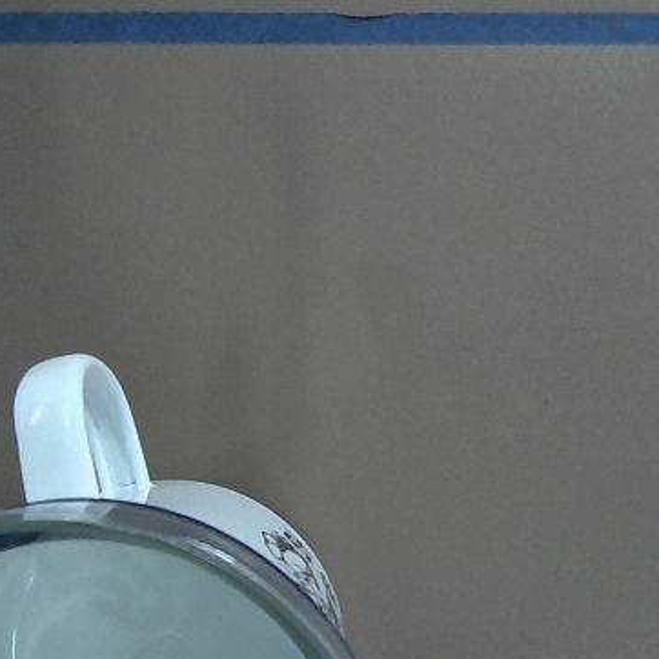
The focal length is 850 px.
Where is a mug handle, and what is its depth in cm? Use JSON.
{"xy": [81, 450], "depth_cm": 17.3}
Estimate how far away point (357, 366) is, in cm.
25.0
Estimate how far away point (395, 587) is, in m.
0.248
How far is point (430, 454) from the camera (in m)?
0.249
